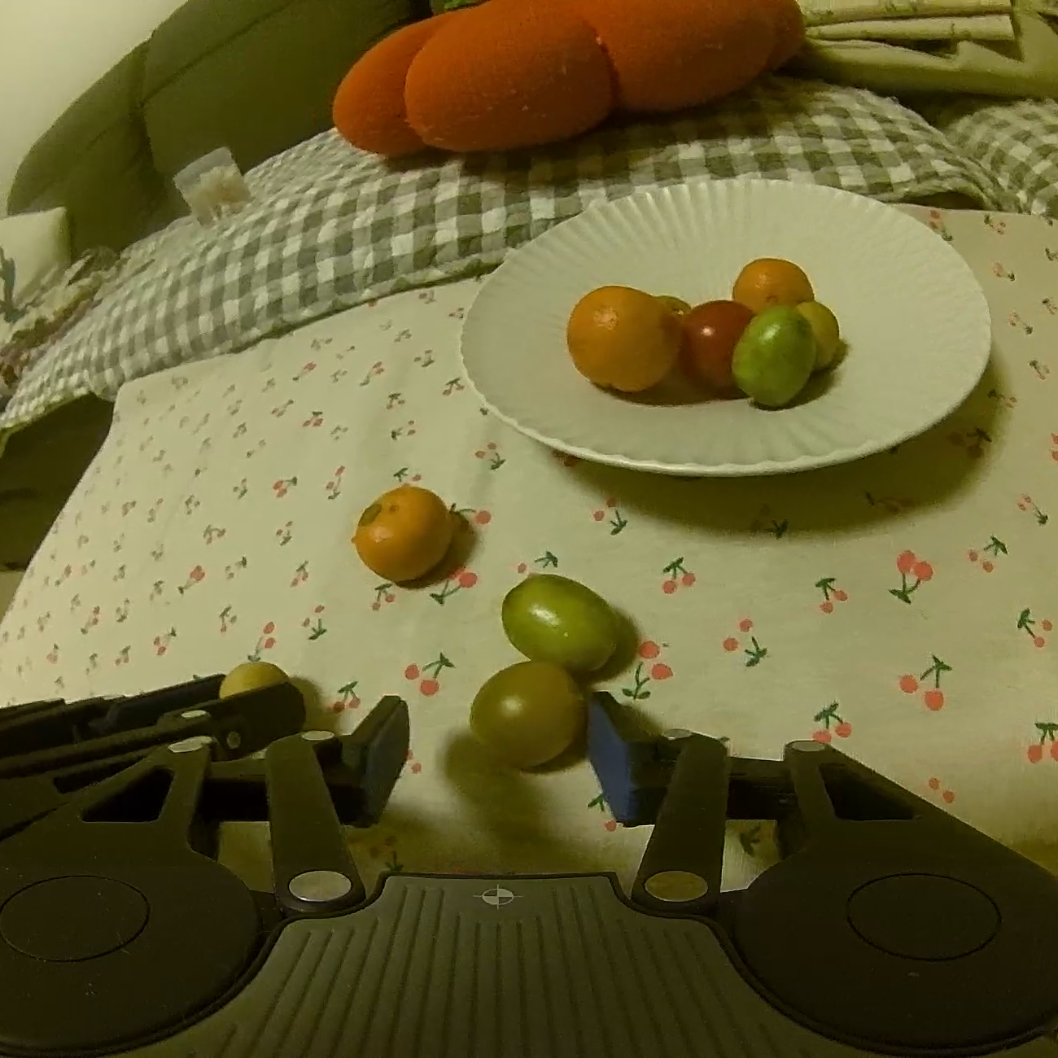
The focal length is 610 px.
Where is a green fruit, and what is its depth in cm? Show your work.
Pixel: (557, 622)
Edges: (503, 601), (621, 647)
Apparent size = √((621 - 503)² + (647 - 601)²) = 127 px
Real size ≈ 3.7 cm
Depth = focal length × real size / apparent size = 610 × 3.7 / 127 = 17.8 cm
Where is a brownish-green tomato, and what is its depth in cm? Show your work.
Pixel: (528, 711)
Edges: (491, 752), (567, 676)
Apparent size = √((567 - 491)² + (752 - 676)²) = 107 px
Real size ≈ 2.9 cm
Depth = focal length × real size / apparent size = 610 × 2.9 / 107 = 16.5 cm
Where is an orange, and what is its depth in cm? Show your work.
Pixel: (405, 533)
Edges: (376, 573), (434, 493)
Apparent size = √((434 - 376)² + (573 - 493)²) = 99 px
Real size ≈ 3.5 cm
Depth = focal length × real size / apparent size = 610 × 3.5 / 99 = 21.6 cm
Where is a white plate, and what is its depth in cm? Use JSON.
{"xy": [897, 244], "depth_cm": 19.5}
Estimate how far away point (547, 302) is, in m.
0.258
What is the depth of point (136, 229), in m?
0.892
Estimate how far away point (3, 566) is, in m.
1.114
